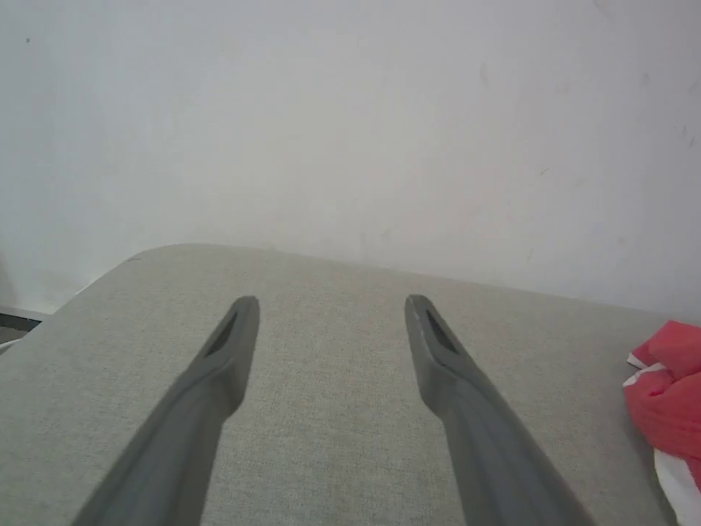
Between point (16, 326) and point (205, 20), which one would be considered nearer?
point (205, 20)

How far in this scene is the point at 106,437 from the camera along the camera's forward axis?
0.216 metres

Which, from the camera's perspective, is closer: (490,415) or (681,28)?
(490,415)

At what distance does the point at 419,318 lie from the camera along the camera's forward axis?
0.091 meters

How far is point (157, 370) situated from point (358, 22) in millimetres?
445

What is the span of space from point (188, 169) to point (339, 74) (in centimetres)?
28.3

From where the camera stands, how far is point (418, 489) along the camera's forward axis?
0.656ft

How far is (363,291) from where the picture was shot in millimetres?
377

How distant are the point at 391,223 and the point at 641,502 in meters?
0.435

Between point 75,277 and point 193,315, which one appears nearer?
point 193,315

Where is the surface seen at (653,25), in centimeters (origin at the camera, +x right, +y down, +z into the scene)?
(35.9, -28.2, 40.2)

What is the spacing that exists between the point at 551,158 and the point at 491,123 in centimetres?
10.1

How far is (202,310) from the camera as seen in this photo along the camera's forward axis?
1.096 feet

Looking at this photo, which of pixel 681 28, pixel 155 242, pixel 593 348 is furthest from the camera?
pixel 155 242

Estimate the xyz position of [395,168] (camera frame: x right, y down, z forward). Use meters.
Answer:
(0.065, -0.139, 0.528)

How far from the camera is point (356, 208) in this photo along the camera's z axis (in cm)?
56.7

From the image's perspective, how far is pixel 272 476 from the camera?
20.2 centimetres

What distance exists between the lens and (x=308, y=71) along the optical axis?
47.1 centimetres

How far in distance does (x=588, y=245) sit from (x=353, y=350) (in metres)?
0.464

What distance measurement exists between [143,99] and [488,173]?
20.39 inches

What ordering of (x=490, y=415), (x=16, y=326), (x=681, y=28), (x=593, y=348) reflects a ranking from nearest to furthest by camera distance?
(x=490, y=415), (x=593, y=348), (x=681, y=28), (x=16, y=326)

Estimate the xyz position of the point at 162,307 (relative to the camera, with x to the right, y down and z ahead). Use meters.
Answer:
(-0.178, 0.043, 0.336)

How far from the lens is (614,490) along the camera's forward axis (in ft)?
0.676
